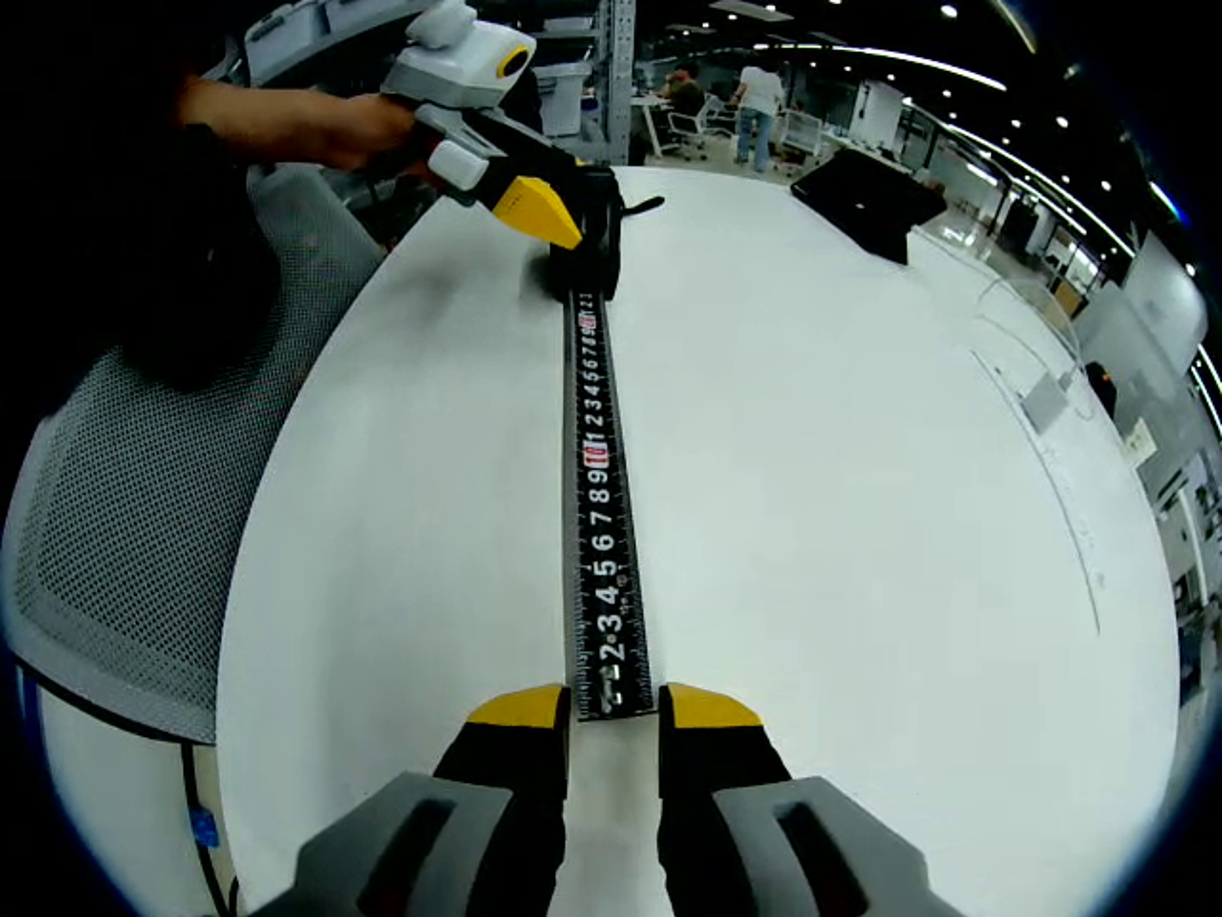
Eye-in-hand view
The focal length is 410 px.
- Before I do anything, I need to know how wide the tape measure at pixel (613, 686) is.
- 2.4 centimeters
